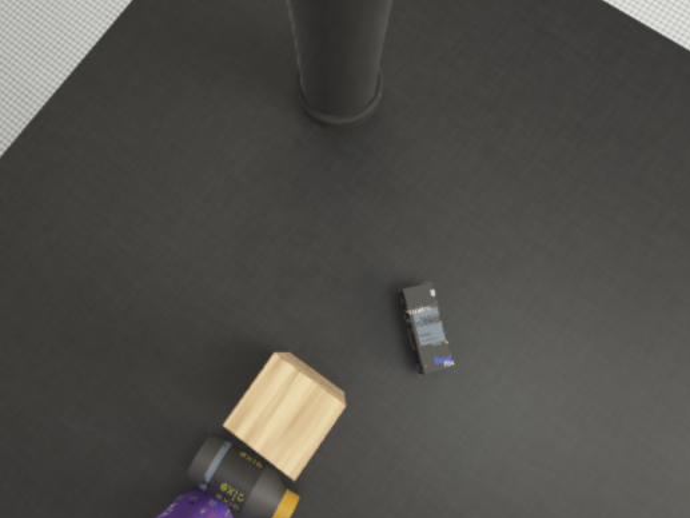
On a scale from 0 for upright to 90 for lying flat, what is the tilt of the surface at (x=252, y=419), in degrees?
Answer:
90
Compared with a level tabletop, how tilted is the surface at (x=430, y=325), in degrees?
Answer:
0
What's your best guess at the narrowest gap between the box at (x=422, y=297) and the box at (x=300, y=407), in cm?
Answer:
7
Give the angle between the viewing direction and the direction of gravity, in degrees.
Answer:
9
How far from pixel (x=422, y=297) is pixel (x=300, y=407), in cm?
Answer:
17
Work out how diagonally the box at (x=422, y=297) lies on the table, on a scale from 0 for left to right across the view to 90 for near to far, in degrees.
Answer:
77
